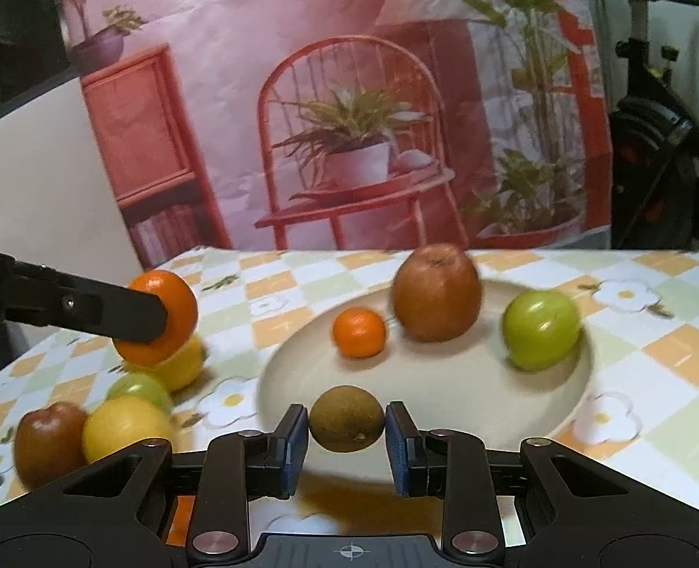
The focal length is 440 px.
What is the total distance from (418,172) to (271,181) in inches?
12.89

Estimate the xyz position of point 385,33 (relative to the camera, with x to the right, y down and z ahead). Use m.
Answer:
(0.077, -0.541, 0.841)

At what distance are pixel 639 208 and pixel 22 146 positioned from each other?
5.892 feet

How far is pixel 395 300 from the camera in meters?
0.288

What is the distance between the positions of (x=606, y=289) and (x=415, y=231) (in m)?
0.721

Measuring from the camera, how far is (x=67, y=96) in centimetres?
97.0

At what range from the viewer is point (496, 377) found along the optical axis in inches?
9.57

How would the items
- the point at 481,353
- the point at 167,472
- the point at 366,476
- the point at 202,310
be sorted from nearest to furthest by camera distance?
the point at 167,472, the point at 366,476, the point at 481,353, the point at 202,310

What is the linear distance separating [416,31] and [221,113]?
0.456 m

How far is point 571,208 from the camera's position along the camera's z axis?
3.546 ft

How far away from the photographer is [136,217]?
0.857 m

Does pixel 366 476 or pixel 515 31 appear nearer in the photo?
pixel 366 476

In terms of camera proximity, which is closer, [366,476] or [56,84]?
[366,476]

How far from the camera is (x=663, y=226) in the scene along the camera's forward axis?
1005 millimetres

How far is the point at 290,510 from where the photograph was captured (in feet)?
0.630

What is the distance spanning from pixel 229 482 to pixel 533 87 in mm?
1126

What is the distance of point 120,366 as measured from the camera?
37.5cm

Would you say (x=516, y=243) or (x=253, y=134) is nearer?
(x=253, y=134)

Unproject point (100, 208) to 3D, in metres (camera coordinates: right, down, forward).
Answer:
(-0.704, -0.222, 1.096)

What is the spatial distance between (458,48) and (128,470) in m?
1.033

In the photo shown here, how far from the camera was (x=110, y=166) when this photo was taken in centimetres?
80.8

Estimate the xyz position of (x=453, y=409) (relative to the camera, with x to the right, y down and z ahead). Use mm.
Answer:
(57, 68, 229)

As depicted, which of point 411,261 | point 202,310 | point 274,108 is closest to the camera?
point 411,261
